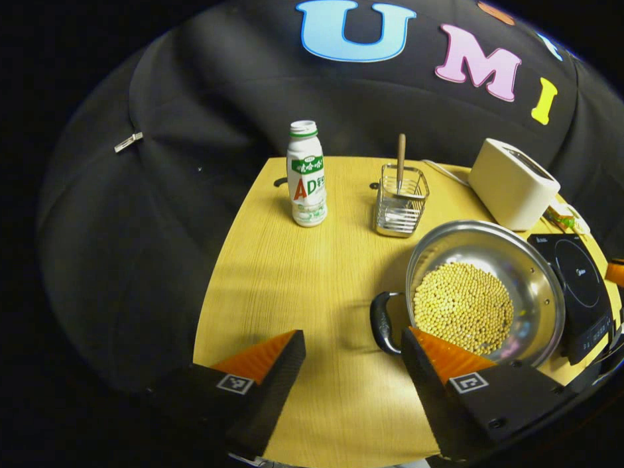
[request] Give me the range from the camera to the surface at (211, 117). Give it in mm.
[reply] 491
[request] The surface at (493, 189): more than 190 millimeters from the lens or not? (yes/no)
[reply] Yes.
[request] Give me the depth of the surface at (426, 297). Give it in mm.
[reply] 259
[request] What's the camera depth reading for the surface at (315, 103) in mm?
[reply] 501
